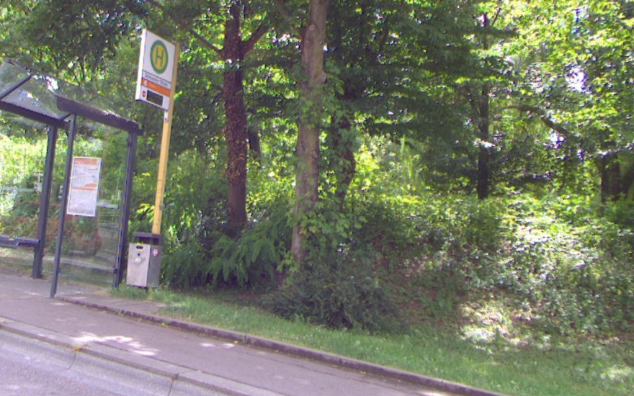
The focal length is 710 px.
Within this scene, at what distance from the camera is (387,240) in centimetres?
1383

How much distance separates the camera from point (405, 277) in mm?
12710

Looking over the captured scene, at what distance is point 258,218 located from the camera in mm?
14855

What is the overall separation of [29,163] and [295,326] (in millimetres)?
12622

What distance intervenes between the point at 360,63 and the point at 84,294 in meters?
6.47

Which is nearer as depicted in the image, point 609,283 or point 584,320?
point 584,320

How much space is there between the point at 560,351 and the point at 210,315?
493 cm

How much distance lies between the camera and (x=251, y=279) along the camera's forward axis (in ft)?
40.4

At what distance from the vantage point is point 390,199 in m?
16.0

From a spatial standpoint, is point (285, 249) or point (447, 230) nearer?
point (285, 249)

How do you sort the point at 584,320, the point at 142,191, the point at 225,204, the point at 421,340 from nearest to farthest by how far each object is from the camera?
the point at 421,340 → the point at 584,320 → the point at 142,191 → the point at 225,204

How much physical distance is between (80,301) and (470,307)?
6318 millimetres

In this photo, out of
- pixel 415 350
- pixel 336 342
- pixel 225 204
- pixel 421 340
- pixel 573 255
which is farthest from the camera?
pixel 225 204

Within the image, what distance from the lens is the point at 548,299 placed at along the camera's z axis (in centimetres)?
1200

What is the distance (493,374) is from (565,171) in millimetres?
20660

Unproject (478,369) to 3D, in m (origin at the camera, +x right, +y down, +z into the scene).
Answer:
(1.65, 1.74, 7.94)

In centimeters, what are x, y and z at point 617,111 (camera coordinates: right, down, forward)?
(563, -161, 1492)

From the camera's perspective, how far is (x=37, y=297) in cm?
840

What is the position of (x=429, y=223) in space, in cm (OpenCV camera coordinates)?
(219, 50, 1497)

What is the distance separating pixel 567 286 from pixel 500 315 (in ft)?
5.13

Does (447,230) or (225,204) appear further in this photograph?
(225,204)

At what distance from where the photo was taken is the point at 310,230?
982 centimetres

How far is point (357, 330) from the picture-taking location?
973cm
